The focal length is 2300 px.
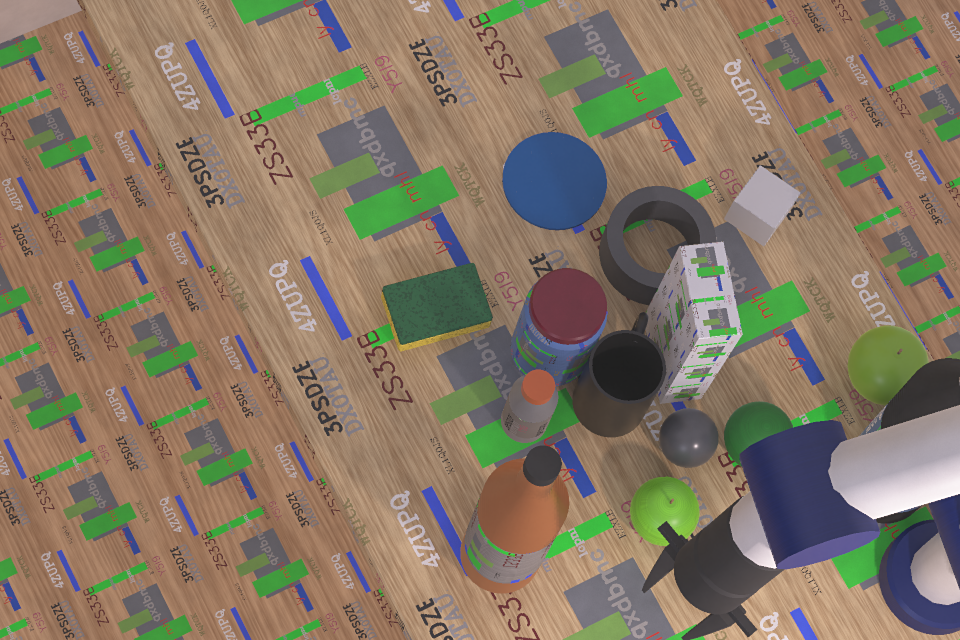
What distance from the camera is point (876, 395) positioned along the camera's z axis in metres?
2.206

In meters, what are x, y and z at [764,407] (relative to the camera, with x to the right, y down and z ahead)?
(0.268, 0.083, 2.173)

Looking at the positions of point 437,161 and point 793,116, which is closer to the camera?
point 437,161

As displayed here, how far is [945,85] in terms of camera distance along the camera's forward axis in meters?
3.414

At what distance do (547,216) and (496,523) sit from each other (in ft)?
1.371

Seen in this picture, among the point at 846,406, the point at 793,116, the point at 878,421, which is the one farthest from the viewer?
the point at 793,116

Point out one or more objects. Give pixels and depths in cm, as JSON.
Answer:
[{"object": "mug", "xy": [621, 378], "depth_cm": 222.7}, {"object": "sponge", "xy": [436, 306], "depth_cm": 220.8}]

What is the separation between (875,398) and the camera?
2211 millimetres

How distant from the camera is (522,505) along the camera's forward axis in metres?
1.936

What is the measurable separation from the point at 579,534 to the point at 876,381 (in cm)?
31.9

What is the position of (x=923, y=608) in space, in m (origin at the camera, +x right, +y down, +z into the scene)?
(0.414, 0.269, 2.148)

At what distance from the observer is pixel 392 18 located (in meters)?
2.337

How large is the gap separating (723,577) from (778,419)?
41.1 centimetres

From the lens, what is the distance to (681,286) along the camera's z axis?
2.089 m

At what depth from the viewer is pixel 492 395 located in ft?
7.253

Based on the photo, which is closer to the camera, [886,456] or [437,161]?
[886,456]

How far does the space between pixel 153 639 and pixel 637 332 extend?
3.665ft

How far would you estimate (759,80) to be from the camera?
235.8 centimetres
